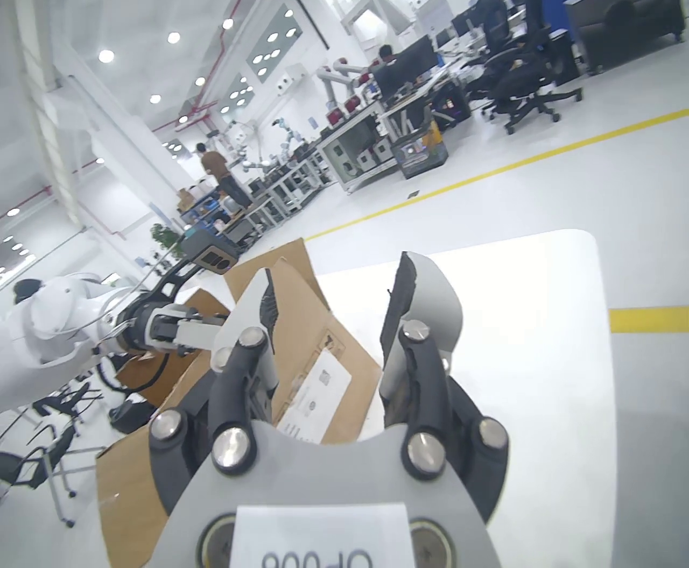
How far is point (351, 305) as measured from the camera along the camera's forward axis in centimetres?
66.7

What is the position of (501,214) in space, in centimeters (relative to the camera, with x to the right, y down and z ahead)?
(105.1, -37.9, 154.9)

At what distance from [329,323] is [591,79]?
11.446 feet

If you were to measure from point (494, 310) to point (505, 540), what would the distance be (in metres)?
0.288

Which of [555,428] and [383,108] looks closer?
[555,428]

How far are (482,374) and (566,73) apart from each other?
3.505 meters

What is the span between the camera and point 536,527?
21.0cm

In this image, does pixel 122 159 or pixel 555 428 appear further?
pixel 122 159

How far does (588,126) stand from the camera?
5.351 ft

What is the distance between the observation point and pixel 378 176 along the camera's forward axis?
3769 mm

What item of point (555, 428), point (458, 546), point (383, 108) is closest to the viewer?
point (458, 546)

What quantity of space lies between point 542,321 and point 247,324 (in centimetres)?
41.6

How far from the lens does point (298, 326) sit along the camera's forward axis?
1.153 ft

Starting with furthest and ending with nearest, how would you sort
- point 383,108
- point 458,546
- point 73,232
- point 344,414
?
point 73,232 > point 383,108 > point 344,414 > point 458,546

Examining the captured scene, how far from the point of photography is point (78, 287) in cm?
29.4

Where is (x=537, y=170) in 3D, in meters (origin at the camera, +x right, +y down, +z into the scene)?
(1.382, -0.705, 1.637)

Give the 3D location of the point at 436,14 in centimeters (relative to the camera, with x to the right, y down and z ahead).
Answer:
(156.3, -389.6, 352.4)

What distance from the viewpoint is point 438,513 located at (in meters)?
0.049

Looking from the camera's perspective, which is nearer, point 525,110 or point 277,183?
point 525,110

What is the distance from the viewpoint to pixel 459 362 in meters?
0.382

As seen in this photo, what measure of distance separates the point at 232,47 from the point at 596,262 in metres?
7.320

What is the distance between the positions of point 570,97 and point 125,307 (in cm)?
337.8

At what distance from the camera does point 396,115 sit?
2.959 meters
